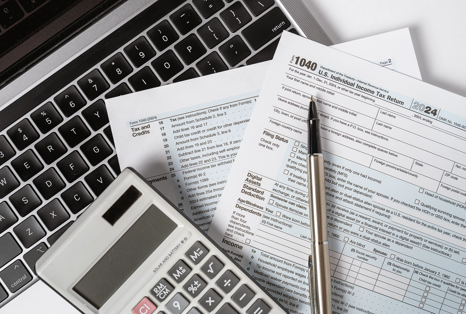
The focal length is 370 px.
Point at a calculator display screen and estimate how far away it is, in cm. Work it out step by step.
Location: (125, 256)
Endpoints: (84, 298), (166, 215)
Span in the image = sqrt((166 - 84)^2 + (298 - 215)^2) = 117 px
Actual span ≈ 7.3 cm
Depth = focal length * actual span / span in the image = 370 * 7.3 / 117 = 23.1 cm
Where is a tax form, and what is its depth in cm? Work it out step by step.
Location: (210, 126)
Endpoints: (122, 165), (408, 37)
Span in the image = sqrt((408 - 122)^2 + (165 - 37)^2) = 313 px
Actual span ≈ 21.6 cm
Depth = focal length * actual span / span in the image = 370 * 21.6 / 313 = 25.5 cm
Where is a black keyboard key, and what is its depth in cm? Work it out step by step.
Location: (266, 28)
Endpoints: (247, 41), (284, 15)
Span in the image = sqrt((284 - 247)^2 + (41 - 15)^2) = 45 px
Actual span ≈ 3.0 cm
Depth = focal length * actual span / span in the image = 370 * 3.0 / 45 = 24.7 cm
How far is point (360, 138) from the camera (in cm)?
25.6
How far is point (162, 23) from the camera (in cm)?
24.7
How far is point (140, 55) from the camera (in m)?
0.246
